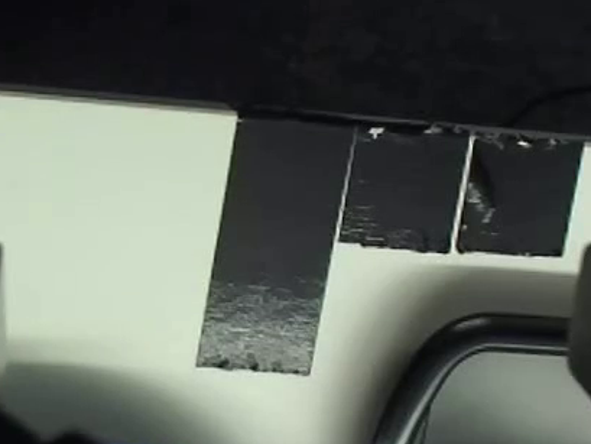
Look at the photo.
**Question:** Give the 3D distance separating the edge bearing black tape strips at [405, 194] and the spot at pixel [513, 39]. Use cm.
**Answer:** 82.6 cm

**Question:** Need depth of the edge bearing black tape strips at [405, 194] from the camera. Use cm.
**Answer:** 46.4 cm

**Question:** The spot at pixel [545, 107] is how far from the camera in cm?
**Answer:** 128.1 cm

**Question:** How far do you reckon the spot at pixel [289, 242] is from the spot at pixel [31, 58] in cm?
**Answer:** 69.5 cm

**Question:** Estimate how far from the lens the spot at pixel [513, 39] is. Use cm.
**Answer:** 124.4 cm

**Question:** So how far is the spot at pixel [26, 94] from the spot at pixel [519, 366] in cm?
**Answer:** 24.2 cm

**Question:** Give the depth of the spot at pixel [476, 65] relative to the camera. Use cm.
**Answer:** 123.8 cm

